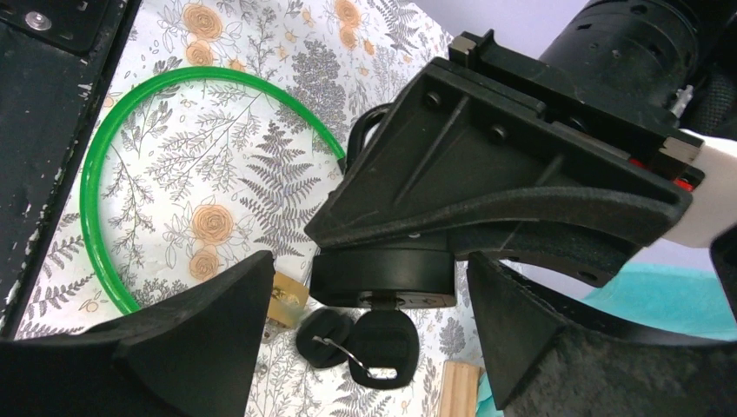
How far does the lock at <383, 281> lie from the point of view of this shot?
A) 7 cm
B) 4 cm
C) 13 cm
C
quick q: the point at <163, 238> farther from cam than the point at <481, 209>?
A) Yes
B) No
A
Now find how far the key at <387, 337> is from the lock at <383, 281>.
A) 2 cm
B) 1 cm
A
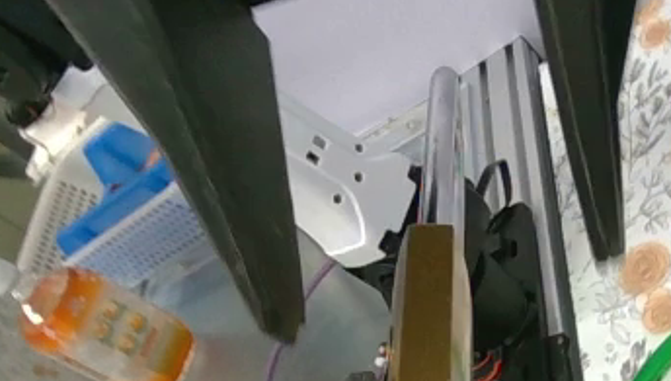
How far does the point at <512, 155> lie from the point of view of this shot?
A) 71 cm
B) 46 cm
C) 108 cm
A
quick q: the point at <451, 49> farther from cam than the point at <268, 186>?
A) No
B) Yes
B
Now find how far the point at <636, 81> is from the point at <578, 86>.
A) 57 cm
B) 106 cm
A
